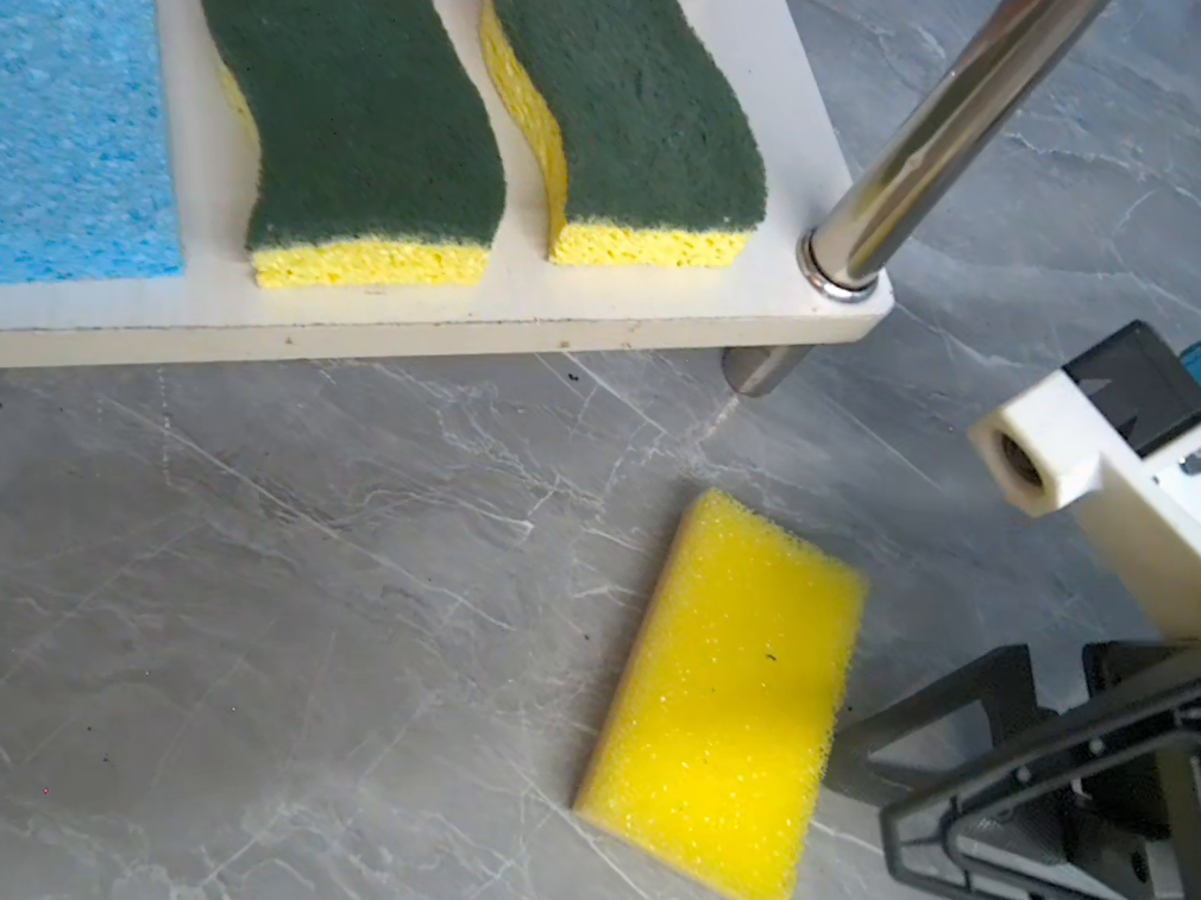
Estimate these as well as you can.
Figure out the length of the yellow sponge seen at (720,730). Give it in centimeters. 11.5 cm
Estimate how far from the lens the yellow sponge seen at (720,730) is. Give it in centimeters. 25.7 cm
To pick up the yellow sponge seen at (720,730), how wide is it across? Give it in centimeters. 7.2 cm
